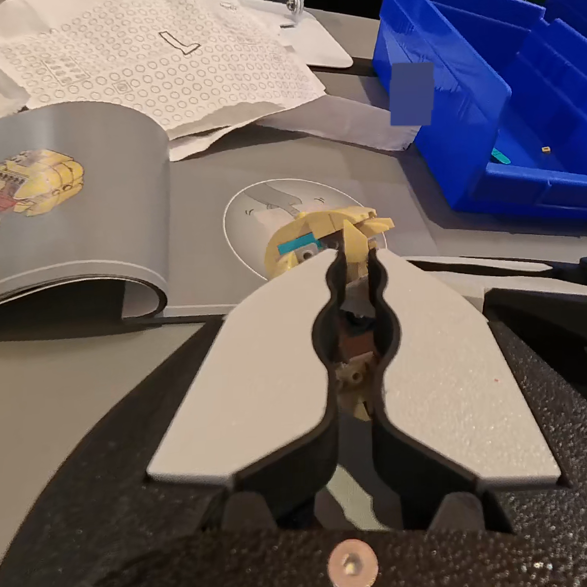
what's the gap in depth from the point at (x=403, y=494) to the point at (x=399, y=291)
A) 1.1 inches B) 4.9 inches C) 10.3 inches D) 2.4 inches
A
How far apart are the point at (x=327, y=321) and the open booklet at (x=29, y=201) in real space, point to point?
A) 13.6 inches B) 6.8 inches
B
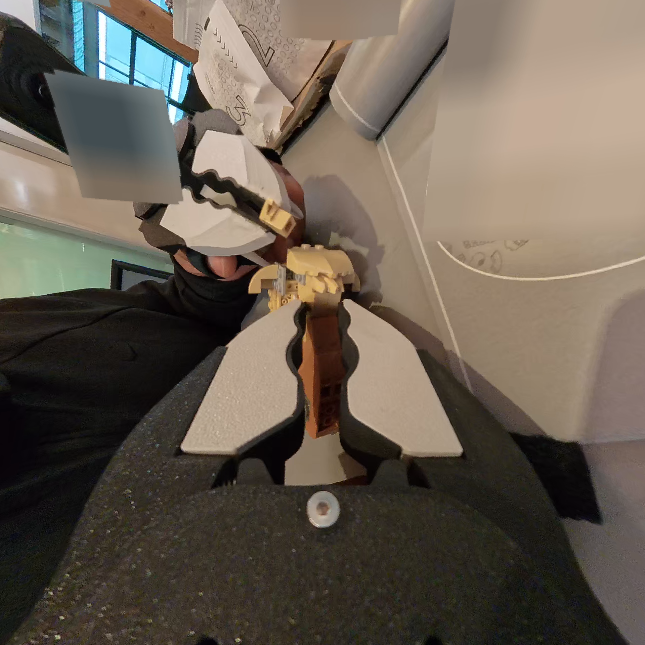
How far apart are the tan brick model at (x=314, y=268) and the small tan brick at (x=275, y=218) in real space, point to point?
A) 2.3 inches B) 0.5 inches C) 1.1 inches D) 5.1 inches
C
